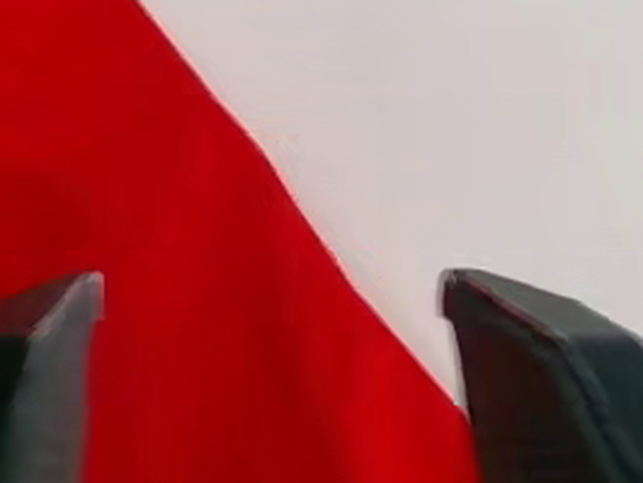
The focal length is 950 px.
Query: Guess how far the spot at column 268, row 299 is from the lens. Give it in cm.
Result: 19.6
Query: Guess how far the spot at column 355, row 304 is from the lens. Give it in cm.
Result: 19.5
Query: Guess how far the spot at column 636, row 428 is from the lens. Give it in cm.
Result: 6.9
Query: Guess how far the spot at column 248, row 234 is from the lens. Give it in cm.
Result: 20.9
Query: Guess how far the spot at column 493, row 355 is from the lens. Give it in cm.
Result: 8.9
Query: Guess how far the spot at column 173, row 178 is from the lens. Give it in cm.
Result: 22.1
